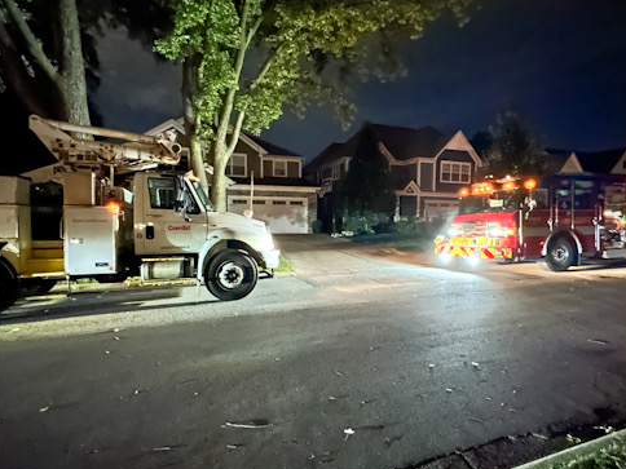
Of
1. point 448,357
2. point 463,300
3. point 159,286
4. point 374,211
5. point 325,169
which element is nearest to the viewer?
point 448,357

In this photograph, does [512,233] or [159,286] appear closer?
[159,286]

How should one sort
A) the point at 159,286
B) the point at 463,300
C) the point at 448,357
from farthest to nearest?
the point at 159,286
the point at 463,300
the point at 448,357

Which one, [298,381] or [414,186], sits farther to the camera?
[414,186]

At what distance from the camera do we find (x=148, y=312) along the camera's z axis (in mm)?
7713

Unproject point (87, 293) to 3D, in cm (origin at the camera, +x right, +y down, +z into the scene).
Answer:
(-486, 129, 938)

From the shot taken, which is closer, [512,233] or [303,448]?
[303,448]

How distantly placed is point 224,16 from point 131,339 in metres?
8.43

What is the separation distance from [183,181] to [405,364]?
5.84 meters

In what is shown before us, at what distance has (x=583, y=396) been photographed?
13.2 feet

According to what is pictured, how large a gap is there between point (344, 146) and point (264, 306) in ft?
101

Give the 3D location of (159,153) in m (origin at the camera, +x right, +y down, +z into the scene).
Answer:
(-3.21, -1.71, 9.08)

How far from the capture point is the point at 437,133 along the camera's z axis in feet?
117

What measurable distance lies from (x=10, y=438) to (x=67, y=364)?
1.72 meters

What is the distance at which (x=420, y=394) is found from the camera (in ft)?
13.5

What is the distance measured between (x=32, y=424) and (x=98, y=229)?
4762mm

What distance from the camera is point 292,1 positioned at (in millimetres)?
12180

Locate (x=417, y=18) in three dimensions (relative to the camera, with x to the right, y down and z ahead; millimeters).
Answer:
(3133, -6475, 12625)

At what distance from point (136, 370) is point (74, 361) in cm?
94

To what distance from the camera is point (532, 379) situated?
444 cm

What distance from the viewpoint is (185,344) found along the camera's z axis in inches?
229

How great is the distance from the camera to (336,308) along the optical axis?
788 cm

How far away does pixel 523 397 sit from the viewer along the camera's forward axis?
13.2ft
